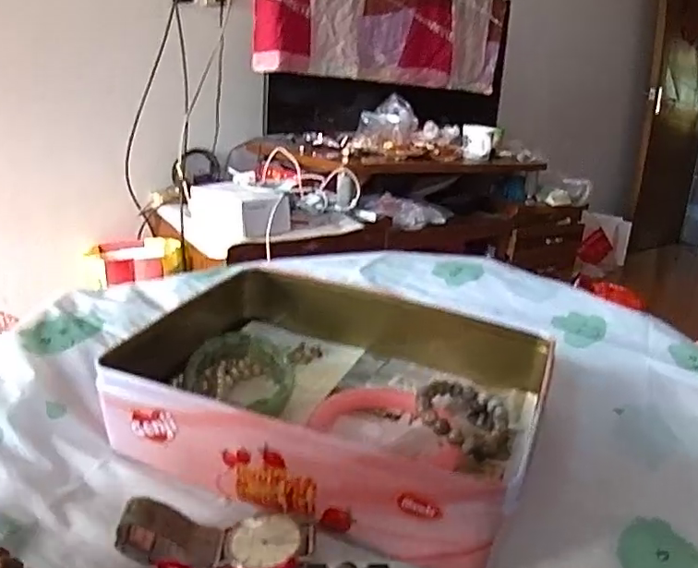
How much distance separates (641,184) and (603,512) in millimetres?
3151

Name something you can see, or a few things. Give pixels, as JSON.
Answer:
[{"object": "dark bead bracelet", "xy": [468, 408]}]

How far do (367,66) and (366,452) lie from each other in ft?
5.114

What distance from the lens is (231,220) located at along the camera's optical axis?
118.8 centimetres

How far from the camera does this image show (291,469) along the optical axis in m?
0.211

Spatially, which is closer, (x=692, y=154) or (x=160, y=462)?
(x=160, y=462)

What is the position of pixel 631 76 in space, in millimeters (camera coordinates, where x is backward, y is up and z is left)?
(-2635, 1206, -1469)

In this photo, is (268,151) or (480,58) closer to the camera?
(268,151)

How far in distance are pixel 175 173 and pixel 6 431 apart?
1371 millimetres

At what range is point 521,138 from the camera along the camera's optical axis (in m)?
2.254

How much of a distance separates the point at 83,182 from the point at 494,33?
1407mm

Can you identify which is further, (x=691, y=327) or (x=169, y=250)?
(x=691, y=327)

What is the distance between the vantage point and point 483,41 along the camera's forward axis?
180.7 centimetres

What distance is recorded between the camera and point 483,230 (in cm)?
171.4

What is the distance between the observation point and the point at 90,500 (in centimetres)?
21.8

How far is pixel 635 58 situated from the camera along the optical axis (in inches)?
102.77

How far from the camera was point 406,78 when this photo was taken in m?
1.680

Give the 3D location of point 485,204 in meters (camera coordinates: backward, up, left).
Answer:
(-1.813, 0.273, -0.438)
